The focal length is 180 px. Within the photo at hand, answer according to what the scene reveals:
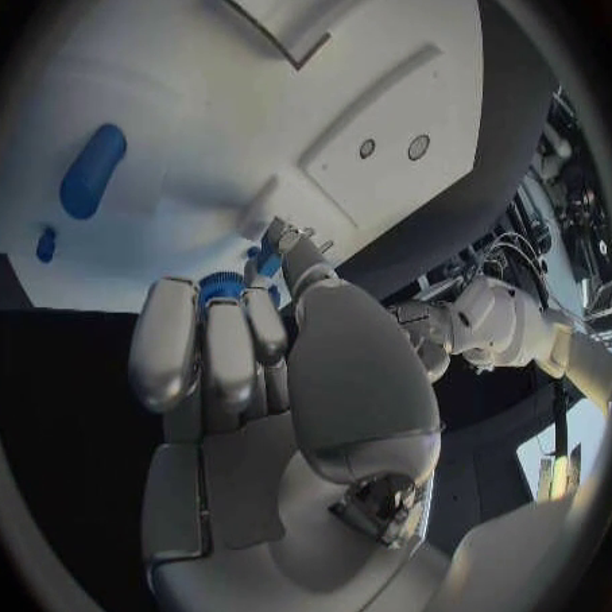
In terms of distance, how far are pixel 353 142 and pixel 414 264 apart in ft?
1.231

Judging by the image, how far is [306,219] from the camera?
0.495 feet

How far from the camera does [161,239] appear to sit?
109 mm

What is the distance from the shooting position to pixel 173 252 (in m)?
0.128

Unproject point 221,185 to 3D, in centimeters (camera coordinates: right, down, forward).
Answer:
(-5.4, -6.3, 10.0)

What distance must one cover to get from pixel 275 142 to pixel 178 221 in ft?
0.266

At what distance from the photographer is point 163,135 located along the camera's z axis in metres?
0.059

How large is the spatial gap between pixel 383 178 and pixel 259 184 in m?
0.102

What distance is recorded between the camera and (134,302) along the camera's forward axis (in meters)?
0.153

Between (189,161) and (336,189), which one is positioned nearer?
(189,161)

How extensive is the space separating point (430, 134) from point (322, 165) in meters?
0.092

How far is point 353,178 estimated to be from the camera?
125mm

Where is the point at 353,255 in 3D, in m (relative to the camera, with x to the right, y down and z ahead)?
(0.070, -0.059, 0.256)

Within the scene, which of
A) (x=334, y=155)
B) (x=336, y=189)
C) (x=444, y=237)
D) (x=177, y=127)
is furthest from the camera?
(x=444, y=237)

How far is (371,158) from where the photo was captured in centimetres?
11.2

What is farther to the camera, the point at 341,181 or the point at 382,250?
the point at 382,250

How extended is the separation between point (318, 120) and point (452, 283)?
1544 millimetres

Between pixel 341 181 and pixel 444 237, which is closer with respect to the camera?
pixel 341 181

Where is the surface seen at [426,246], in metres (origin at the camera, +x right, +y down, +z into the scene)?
(0.248, -0.098, 0.319)

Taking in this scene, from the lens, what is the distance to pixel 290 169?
111 mm

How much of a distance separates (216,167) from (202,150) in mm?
13

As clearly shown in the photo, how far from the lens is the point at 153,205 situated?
8.4 cm

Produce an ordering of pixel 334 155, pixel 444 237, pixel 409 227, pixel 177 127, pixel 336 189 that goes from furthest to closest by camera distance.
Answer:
pixel 444 237 > pixel 409 227 > pixel 336 189 > pixel 334 155 > pixel 177 127
